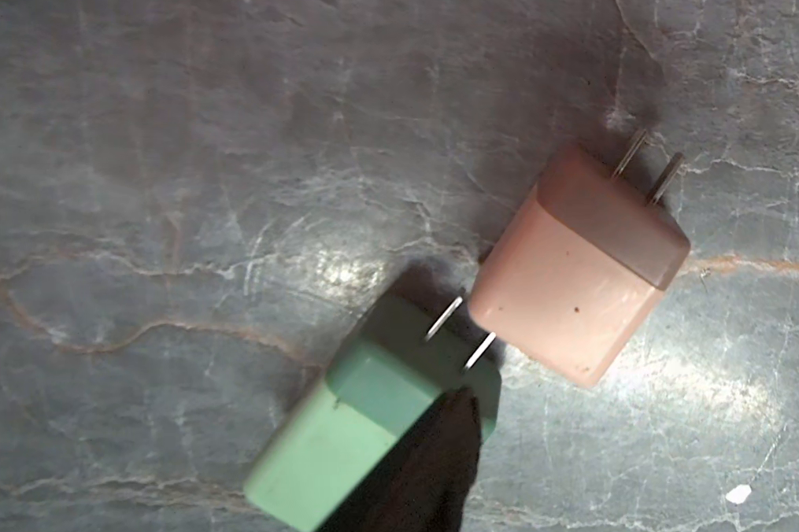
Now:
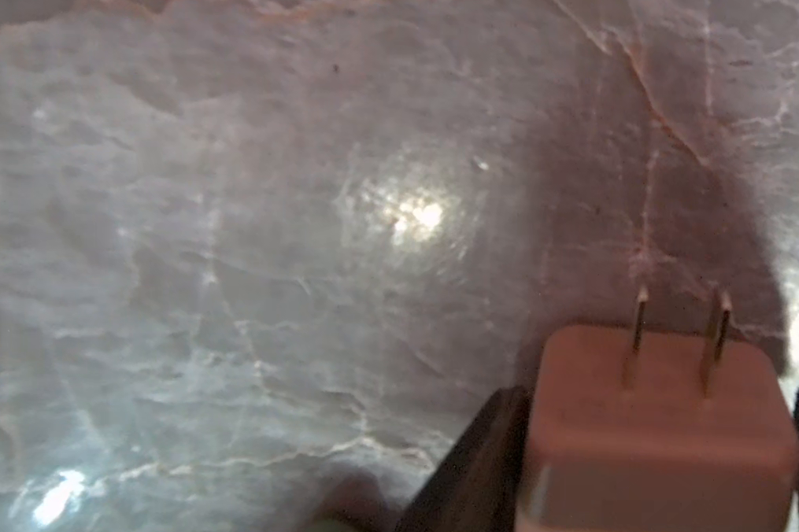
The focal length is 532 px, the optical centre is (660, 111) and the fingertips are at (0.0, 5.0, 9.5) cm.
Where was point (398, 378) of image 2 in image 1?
[454, 193]
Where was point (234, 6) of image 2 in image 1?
out of view
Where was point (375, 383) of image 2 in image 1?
[438, 196]
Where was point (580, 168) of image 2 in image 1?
[580, 55]
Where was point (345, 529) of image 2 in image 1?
[404, 302]
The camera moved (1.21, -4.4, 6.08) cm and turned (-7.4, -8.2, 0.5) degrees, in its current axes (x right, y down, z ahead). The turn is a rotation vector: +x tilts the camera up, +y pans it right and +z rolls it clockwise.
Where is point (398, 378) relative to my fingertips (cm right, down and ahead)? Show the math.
Match in image 1: (454, 193)
Lens distortion: small
Without the rotation = (454, 193) rotated by (7.4, 8.2, -0.5) degrees = (540, 123)
Disparity in y = 123 - 378 = -255 px
Pixels from centre = 123 - 111 = 12 px
Depth = (focal length · move down - pixels from centre · move ahead) / disparity = (532 · (-4.4) - 12 · 6.08) / (-255) = (-2340.8 - 72.96) / (-255) = -2413.76 / (-255) = 9.5 cm
Right of the camera ≈ -4.7 cm
Down from the camera ≈ 4.5 cm
From the fingertips = (right, down, depth) - fingertips = (-4.7, 4.5, 9.5) - (0.0, 5.0, 9.5) = (-4.7, -0.5, 0.0) cm
Is that point where the fingertips would close? maybe
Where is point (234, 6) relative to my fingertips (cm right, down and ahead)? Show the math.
Match in image 1: out of view, so can't triangulate
Depth ≈ 8.2 cm
Right of the camera = (x - centre x) · depth / focal length = (234 - 660) · 8.2 / 532 = -6.6 cm
Down from the camera = (y - centre y) · depth / focal length = (6 - 111) · 8.2 / 532 = -1.6 cm
From the fingertips = (right, down, depth) - fingertips = (-6.6, -1.6, 8.2) - (0.0, 5.0, 9.5) = (-6.6, -6.6, -1.3) cm
Is that point where the fingertips would close? no
